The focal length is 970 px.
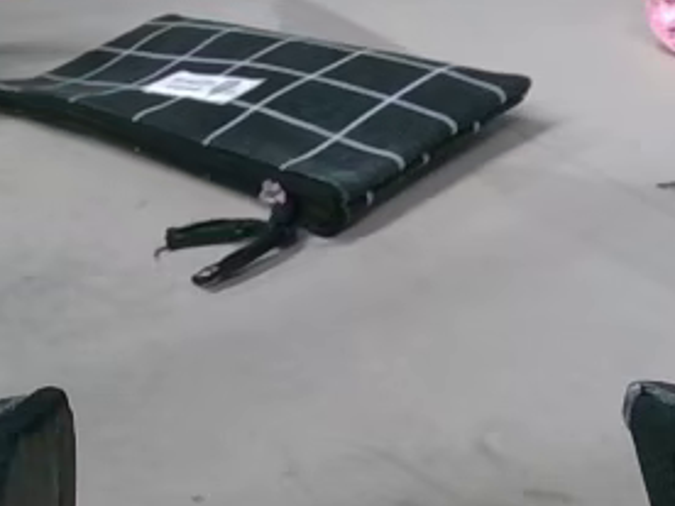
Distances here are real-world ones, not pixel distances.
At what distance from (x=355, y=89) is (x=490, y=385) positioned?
0.172 metres

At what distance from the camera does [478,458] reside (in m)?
0.238

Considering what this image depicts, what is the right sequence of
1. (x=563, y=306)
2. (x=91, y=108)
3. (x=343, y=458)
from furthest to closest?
(x=91, y=108)
(x=563, y=306)
(x=343, y=458)

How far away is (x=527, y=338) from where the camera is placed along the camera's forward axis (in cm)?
28.3

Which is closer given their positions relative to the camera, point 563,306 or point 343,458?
point 343,458

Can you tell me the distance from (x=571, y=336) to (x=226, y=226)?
0.119m

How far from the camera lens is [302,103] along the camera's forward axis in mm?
387

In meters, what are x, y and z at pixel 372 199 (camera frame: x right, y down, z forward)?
(0.012, -0.019, 0.353)

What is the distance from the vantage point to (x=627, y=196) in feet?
1.184

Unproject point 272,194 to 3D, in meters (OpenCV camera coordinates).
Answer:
(-0.023, -0.019, 0.332)

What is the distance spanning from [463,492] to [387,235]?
0.403ft

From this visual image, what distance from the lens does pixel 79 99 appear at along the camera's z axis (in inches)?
15.89

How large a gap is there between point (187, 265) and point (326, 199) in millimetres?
51

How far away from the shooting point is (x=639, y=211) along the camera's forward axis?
1.147 feet

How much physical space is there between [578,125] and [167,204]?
7.03 inches

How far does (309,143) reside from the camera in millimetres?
353

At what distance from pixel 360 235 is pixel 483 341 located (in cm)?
6.9

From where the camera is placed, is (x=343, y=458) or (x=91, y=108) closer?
(x=343, y=458)

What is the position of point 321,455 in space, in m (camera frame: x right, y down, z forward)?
(-0.004, 0.051, 0.237)

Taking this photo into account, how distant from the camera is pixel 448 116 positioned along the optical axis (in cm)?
37.4

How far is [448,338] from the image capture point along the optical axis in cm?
28.2

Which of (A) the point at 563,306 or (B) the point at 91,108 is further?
(B) the point at 91,108

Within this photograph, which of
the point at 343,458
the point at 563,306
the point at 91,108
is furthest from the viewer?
the point at 91,108
